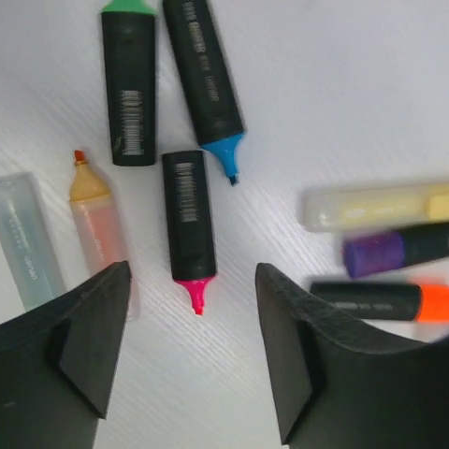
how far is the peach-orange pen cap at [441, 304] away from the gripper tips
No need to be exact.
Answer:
I estimate 7 in.
